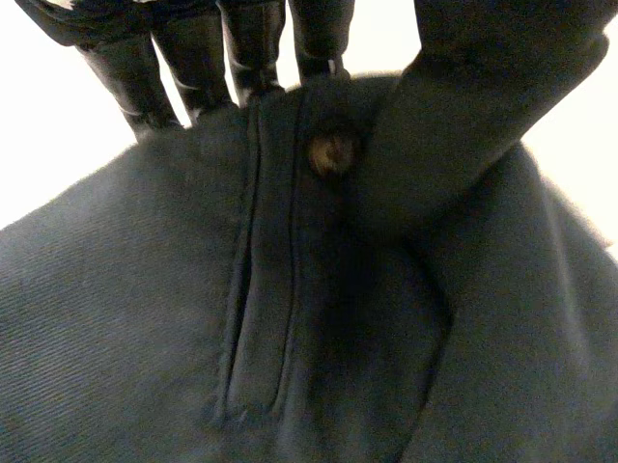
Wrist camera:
Q1. Tell me if the spot at [189, 262] is nearer to the camera than 20 centimetres.
A1. yep

Q2. Checking: how far is the spot at [190, 258] from my camera right now in centimeters?
A2. approximately 10.0 centimetres

